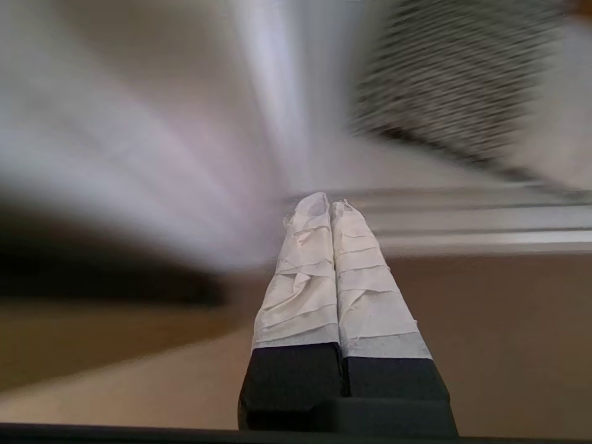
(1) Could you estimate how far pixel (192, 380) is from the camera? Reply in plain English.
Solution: I'd say 69.9 cm.
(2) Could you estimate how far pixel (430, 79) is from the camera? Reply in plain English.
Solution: I'd say 60.8 cm.
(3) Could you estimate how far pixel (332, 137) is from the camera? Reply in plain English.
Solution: I'd say 71.7 cm.
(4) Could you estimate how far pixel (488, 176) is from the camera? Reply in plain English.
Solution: I'd say 69.4 cm.
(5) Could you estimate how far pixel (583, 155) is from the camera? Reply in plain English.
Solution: I'd say 56.5 cm.
